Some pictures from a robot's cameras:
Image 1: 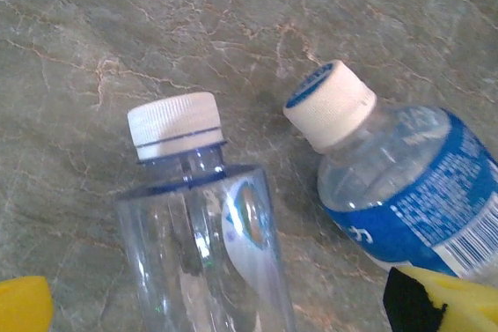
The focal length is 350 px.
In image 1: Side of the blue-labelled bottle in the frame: right.
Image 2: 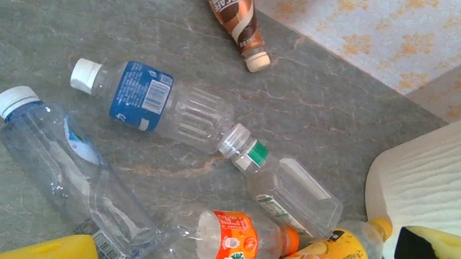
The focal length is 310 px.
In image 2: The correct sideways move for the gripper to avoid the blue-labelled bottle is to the right.
